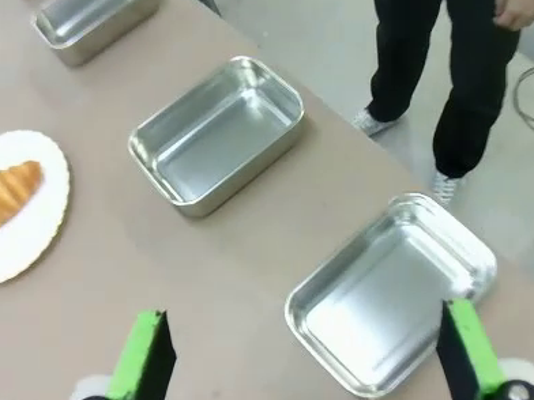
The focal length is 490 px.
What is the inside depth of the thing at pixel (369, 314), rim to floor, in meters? 0.051
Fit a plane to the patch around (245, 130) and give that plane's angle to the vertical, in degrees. 89
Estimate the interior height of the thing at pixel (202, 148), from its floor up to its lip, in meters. 0.053
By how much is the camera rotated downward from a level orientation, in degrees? 64
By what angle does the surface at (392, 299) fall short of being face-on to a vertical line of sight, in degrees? 1
